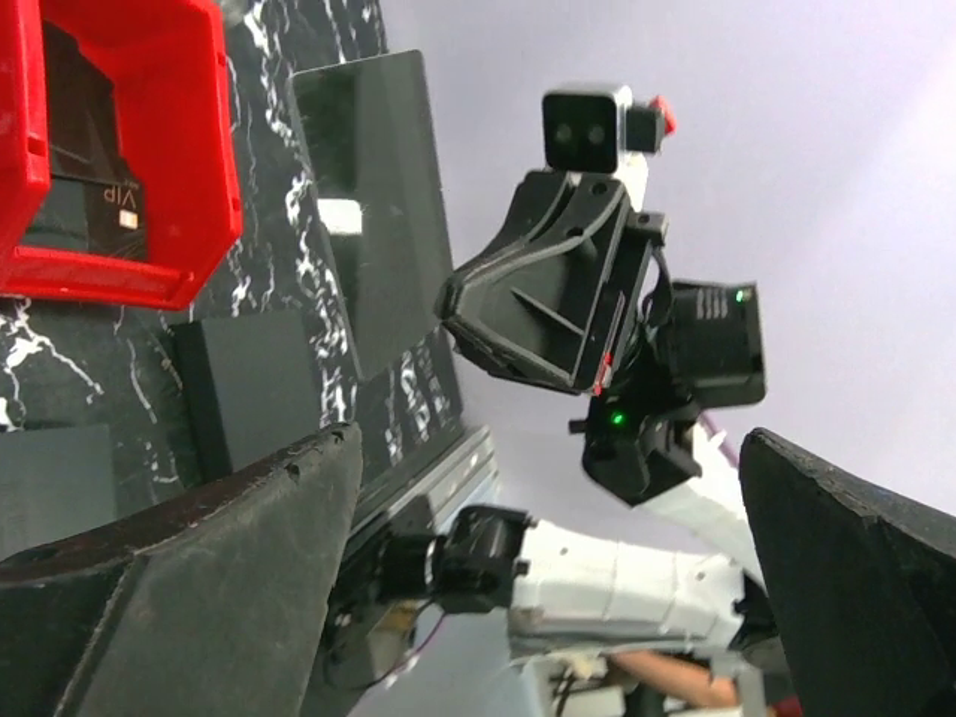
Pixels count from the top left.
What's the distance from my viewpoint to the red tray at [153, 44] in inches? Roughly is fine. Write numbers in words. Fifteen inches.
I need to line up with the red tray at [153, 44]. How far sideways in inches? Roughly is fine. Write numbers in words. Left nine inches.
